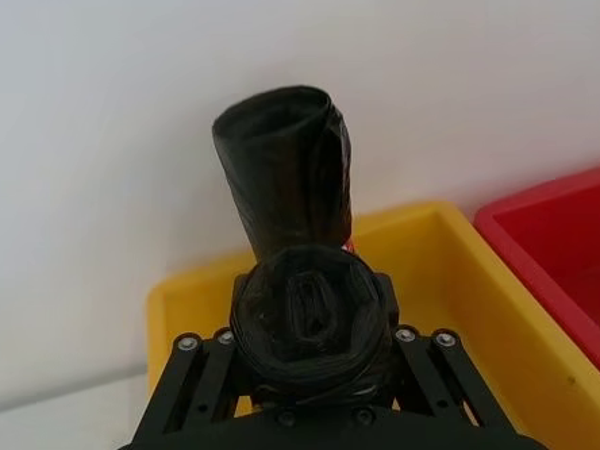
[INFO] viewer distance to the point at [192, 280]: 29.1 centimeters
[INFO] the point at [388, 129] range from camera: 27.3 centimeters
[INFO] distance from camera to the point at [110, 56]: 22.1 centimeters
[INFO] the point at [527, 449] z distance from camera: 11.6 centimeters
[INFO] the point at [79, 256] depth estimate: 26.7 centimeters
